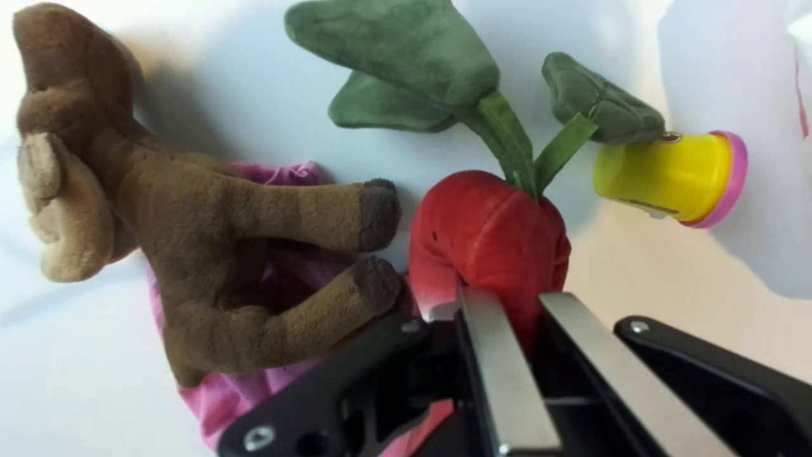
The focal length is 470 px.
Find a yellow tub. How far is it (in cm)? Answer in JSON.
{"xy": [666, 178], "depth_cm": 23.0}
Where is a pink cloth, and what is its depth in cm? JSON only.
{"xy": [298, 171], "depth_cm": 25.4}
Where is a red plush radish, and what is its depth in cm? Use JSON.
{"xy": [501, 235], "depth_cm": 12.8}
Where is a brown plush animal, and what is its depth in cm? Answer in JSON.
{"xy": [191, 197], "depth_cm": 20.2}
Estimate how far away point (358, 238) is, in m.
0.21
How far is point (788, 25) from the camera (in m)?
0.23
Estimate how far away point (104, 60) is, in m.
0.20
